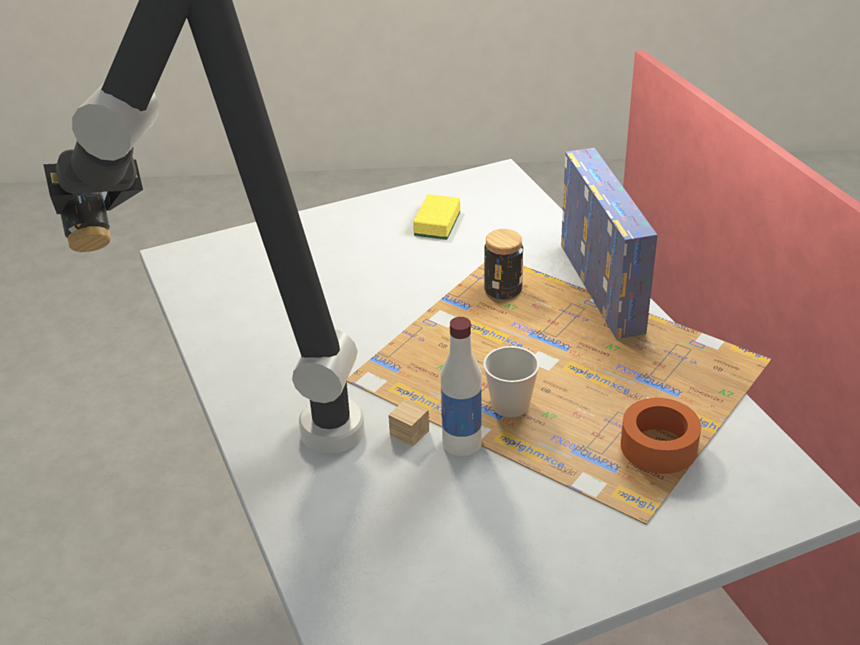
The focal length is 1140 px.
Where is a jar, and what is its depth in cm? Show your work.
Location: (503, 264)
Edges: (503, 228), (503, 299)
Size in pixels = 299 - 228 = 71 px
True size: about 12.4 cm
Distance from the camera = focal length * true size / size in pixels = 1140 * 12.4 / 71 = 199.1 cm
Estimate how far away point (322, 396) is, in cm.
166.8
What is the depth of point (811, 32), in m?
3.996
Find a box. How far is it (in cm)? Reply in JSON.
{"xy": [608, 242], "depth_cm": 188.6}
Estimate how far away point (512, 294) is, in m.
2.016
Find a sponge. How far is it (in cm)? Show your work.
Location: (436, 216)
Edges: (417, 214), (456, 219)
Size in pixels = sqrt((456 - 417)^2 + (219 - 214)^2) = 39 px
True size: about 7.6 cm
Distance from the camera = focal length * true size / size in pixels = 1140 * 7.6 / 39 = 222.2 cm
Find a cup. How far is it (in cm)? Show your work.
Location: (511, 368)
Edges: (511, 346), (511, 416)
Size in pixels = 416 - 346 = 70 px
True size: about 11.0 cm
Distance from the camera = focal length * true size / size in pixels = 1140 * 11.0 / 70 = 179.1 cm
